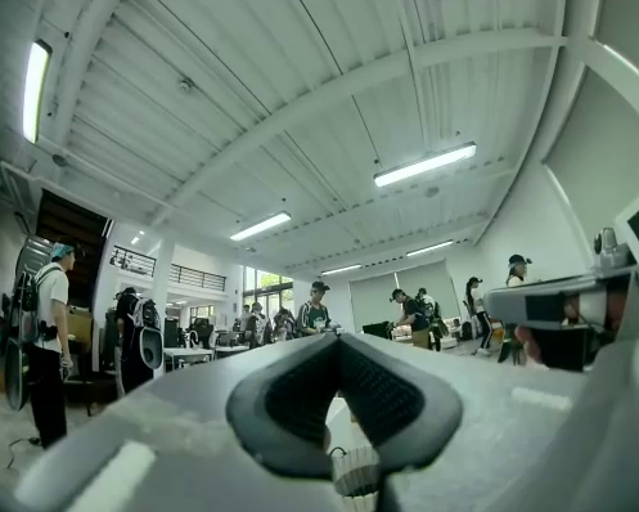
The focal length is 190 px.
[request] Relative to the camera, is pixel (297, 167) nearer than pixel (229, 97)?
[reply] no
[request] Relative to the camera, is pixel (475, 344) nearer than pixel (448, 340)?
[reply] yes
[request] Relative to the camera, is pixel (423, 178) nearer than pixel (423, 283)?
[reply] yes
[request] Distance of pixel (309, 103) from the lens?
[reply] About 1.25m from the camera.
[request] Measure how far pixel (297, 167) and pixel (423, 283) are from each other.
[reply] Around 4.44m.
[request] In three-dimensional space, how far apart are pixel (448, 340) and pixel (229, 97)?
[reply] Straight line: 6.15m.
